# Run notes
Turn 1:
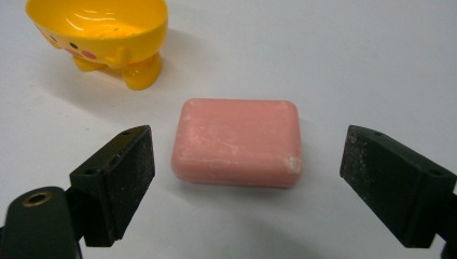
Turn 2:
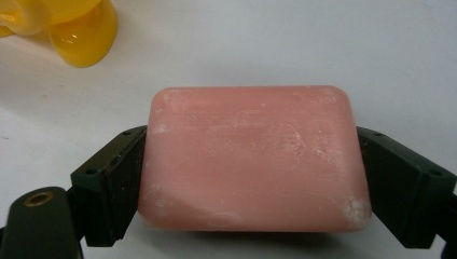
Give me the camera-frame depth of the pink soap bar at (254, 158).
roughly 72 millimeters

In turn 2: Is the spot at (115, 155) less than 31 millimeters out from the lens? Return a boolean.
false

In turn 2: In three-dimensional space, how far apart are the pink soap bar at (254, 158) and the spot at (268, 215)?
roughly 17 millimeters

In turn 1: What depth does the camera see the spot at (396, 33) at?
roughly 226 millimeters

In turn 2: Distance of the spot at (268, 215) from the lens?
roughly 67 millimeters

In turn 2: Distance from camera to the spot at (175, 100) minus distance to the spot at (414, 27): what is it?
roughly -51 millimeters

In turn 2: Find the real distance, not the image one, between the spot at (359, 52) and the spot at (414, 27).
roughly 38 millimeters

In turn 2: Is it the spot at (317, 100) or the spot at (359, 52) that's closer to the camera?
the spot at (317, 100)

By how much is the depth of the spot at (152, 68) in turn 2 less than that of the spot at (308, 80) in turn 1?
72 millimeters

